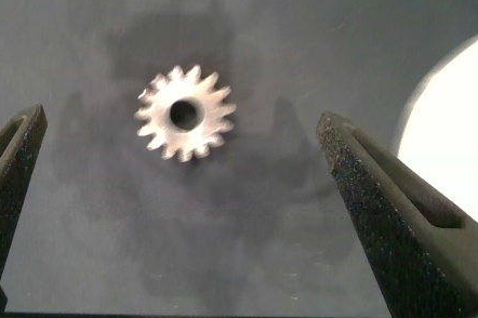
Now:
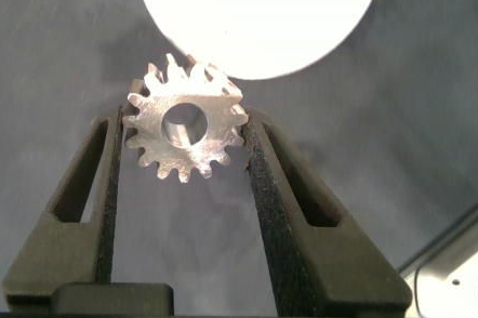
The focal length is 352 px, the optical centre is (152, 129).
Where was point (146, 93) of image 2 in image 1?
moved
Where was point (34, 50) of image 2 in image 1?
[258, 197]
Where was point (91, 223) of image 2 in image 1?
on the gripper
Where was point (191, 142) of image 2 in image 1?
moved
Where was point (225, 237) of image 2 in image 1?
out of view
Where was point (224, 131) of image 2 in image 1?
moved
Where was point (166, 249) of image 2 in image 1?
out of view
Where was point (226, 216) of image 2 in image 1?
out of view
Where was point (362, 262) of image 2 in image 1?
on the gripper
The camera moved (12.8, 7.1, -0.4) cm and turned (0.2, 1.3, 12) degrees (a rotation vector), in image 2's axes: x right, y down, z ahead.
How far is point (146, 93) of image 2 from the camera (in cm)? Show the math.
Match in image 1: it moved, so can't triangulate
Depth ≈ 11.5 cm
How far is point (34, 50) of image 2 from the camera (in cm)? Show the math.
Match in image 1: (258, 197)
Lens distortion: small
Corrected for the turn = (258, 197) rotated by (-0.2, -1.3, -12) degrees = (261, 175)
Disparity in x = 261 − 34 = 227 px
Pixels from centre = 261 − 152 = 109 px
Depth = (focal length × move right − pixels from centre × move ahead) ÷ disparity = (352 × 12.8 − 109 × (-0.4)) ÷ 227 = (4505.6 − (-43.6)) ÷ 227 = 4549.2 ÷ 227 = 20.0 cm
